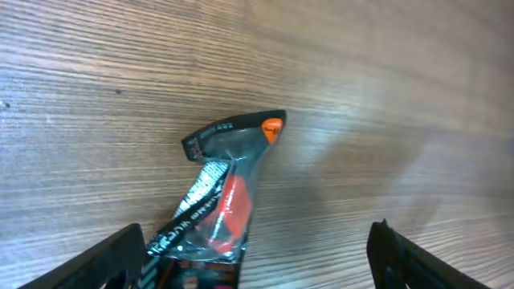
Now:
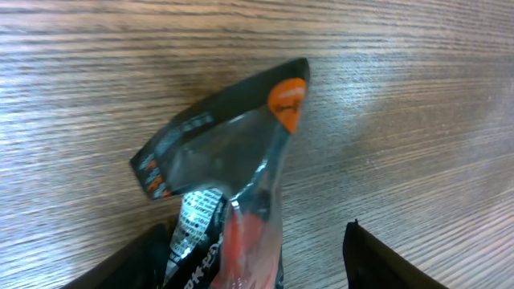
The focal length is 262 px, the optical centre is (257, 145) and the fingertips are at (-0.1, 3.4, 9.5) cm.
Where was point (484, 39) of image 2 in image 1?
[404, 114]
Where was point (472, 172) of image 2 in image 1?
[400, 202]
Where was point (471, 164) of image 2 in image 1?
[400, 196]
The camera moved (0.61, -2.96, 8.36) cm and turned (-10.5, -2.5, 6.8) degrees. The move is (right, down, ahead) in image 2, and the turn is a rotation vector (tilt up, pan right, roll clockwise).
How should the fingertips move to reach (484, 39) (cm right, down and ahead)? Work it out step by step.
Match in image 1: (404, 114)
Lens distortion: small
Corrected for the turn = (404, 114) rotated by (10.5, 2.5, -6.8) degrees = (419, 43)
Shift in x = 419 − 484 = -65 px
Pixels from centre = 419 − 257 = 162 px
Depth = (focal length × move right − pixels from centre × move ahead) / shift = (262 × 0.61 − 162 × 8.36) / (-65) = (159.82 − 1354.32) / (-65) = -1194.5 / (-65) = 18.4 cm
Right of the camera ≈ 16.2 cm
Down from the camera ≈ -7.5 cm
Offset = (right, down, depth) − fingertips = (16.2, -7.5, 18.4) − (-0.1, 3.4, 9.5) = (16.3, -10.9, 8.9) cm
Between the fingers? no
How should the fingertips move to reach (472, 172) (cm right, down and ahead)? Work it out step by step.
Match in image 1: (400, 202)
Lens distortion: small
Corrected for the turn = (400, 202) rotated by (10.5, 2.5, -6.8) degrees = (416, 136)
Shift in x = 416 − 472 = -56 px
Pixels from centre = 416 − 257 = 159 px
Depth = (focal length × move right − pixels from centre × move ahead) / shift = (262 × 0.61 − 159 × 8.36) / (-56) = (159.82 − 1329.24) / (-56) = -1169.42 / (-56) = 20.9 cm
Right of the camera ≈ 17.5 cm
Down from the camera ≈ 2.2 cm
Offset = (right, down, depth) − fingertips = (17.5, 2.2, 20.9) − (-0.1, 3.4, 9.5) = (17.6, -1.2, 11.4) cm
Between the fingers? no
